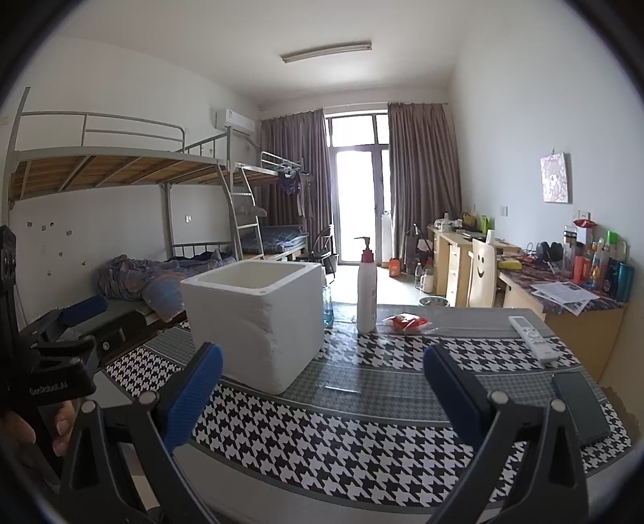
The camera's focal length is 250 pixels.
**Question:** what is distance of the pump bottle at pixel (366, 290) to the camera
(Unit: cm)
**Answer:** I'd estimate 48.3 cm.

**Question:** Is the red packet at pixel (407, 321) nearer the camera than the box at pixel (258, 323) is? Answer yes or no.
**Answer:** no

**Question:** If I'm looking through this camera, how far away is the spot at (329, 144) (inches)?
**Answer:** It's 151.2 in away.

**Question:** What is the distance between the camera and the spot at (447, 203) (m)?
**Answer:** The depth is 3.393 m.

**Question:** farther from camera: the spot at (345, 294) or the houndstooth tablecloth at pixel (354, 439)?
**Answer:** Looks like the spot at (345, 294).

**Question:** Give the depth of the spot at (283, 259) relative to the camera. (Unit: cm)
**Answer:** About 352.2 cm from the camera.

